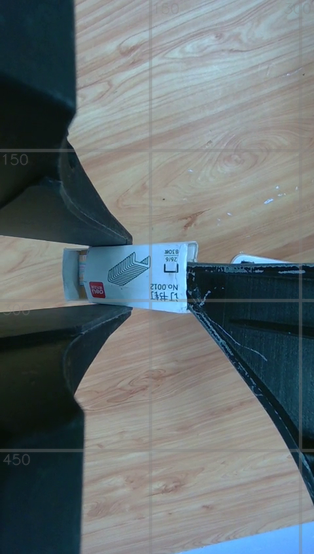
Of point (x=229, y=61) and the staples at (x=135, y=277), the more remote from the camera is point (x=229, y=61).
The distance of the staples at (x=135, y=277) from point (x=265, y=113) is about 202 millimeters.
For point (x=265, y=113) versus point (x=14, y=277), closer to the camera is point (x=265, y=113).
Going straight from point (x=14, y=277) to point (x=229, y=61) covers 276 millimeters.
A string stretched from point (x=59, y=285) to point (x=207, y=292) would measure 210 millimeters.
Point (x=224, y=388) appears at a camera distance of 336 millimeters.
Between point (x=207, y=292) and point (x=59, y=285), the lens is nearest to point (x=207, y=292).
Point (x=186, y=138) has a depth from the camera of 242 millimeters.
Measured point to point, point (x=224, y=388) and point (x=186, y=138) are 277 millimeters apart.
